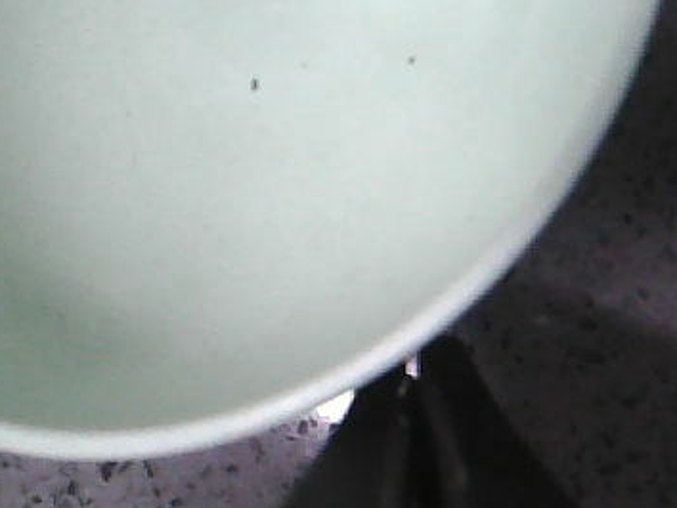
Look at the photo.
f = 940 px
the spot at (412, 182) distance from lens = 0.142 metres
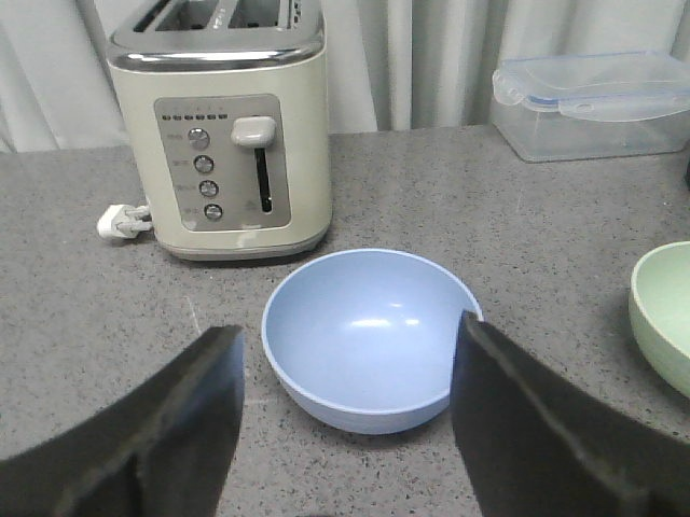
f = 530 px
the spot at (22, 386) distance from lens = 0.352 metres
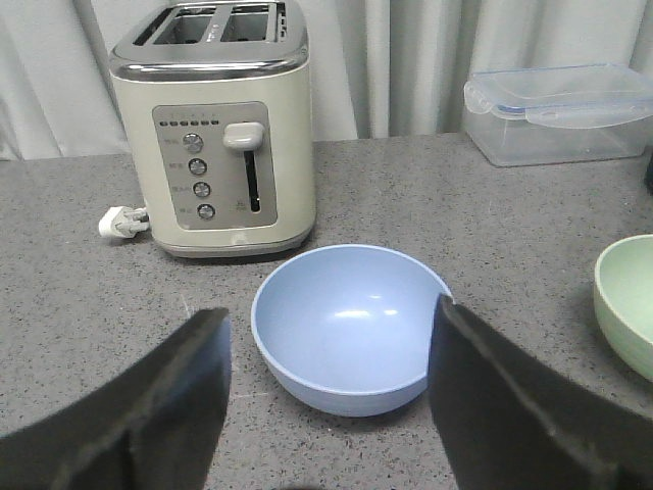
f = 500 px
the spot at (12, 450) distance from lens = 0.064 metres
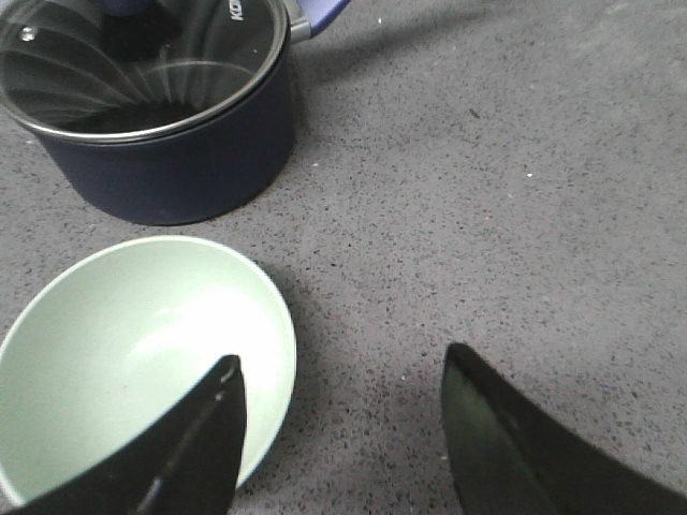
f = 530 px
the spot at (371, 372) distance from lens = 0.288 metres
